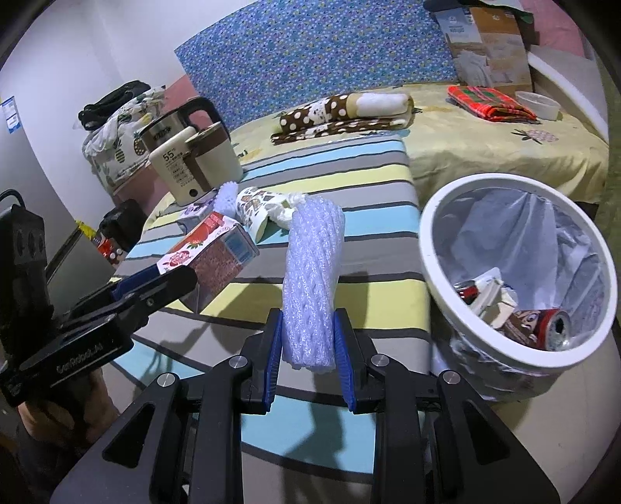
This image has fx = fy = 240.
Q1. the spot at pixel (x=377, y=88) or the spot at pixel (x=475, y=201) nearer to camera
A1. The spot at pixel (x=475, y=201)

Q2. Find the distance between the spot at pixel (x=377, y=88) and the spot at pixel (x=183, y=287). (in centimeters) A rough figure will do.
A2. Approx. 147 cm

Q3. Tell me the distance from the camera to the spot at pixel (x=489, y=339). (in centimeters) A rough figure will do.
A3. Approx. 11 cm

